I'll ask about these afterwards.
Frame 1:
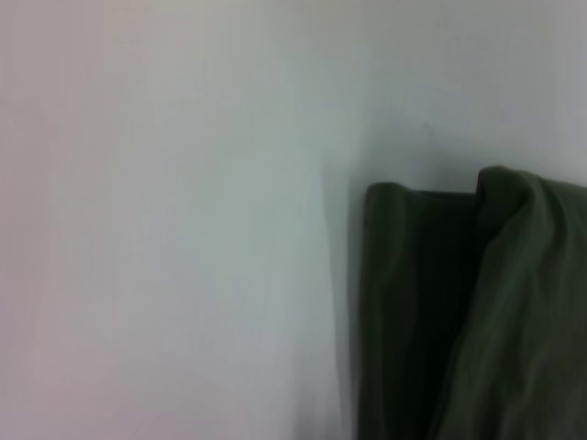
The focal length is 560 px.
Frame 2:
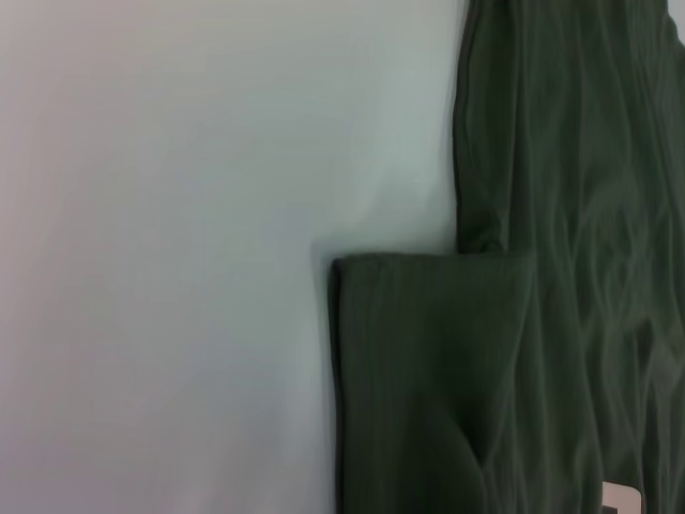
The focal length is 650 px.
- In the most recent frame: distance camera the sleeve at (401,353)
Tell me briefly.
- 8.0 inches, roughly.
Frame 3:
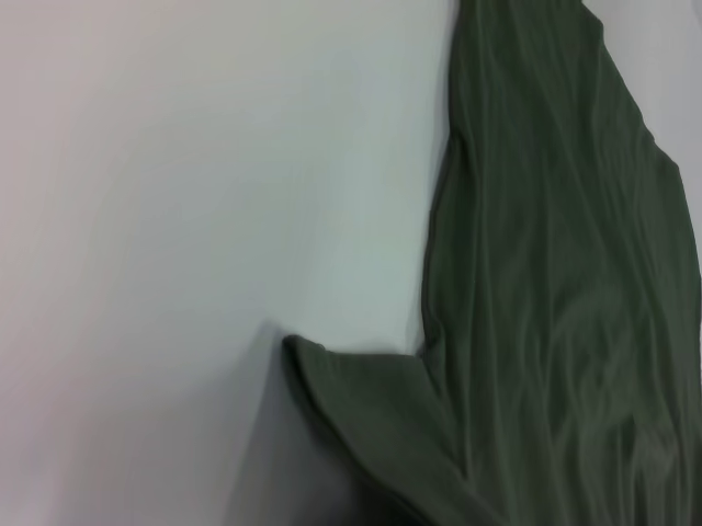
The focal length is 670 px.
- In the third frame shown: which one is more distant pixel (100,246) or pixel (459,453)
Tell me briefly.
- Farther: pixel (459,453)
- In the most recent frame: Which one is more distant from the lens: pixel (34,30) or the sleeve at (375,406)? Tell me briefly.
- That would be the sleeve at (375,406).
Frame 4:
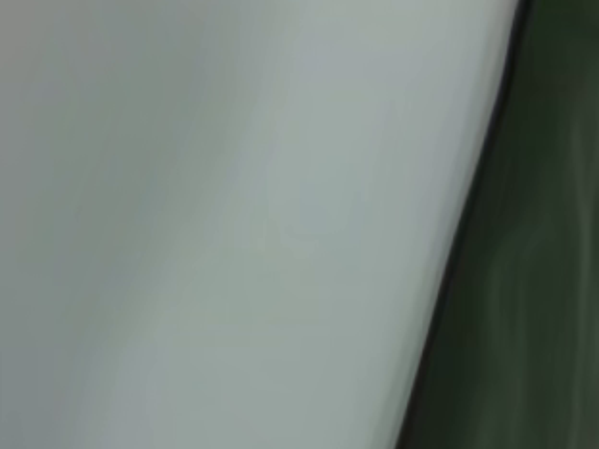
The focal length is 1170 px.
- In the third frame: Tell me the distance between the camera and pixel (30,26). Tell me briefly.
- Roughly 7.2 inches.
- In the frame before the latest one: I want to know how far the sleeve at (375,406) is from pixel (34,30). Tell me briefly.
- I'd say 6.9 inches.
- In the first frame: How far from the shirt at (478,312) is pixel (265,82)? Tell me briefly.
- Roughly 3.9 inches in a straight line.
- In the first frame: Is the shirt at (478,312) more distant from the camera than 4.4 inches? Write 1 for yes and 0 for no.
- 1
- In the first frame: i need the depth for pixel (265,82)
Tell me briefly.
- Around 7.2 inches.
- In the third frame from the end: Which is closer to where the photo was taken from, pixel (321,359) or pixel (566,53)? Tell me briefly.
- Pixel (321,359).
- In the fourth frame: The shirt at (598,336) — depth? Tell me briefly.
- The depth is 10.6 inches.
